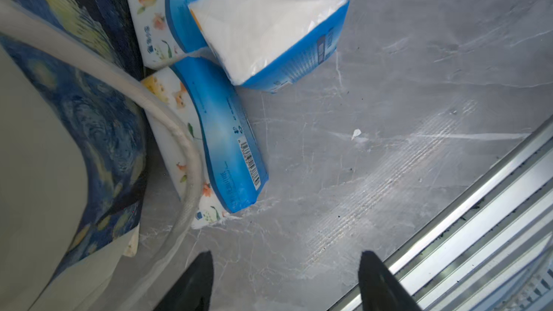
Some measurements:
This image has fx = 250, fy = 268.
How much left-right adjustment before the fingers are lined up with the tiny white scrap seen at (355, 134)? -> 7.6 cm right
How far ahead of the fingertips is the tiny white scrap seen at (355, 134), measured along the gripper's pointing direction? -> ~18.6 cm
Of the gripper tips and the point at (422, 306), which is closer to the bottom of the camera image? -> the point at (422, 306)
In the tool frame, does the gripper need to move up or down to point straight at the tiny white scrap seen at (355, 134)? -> down
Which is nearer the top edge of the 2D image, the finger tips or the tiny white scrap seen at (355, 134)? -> the tiny white scrap seen at (355, 134)
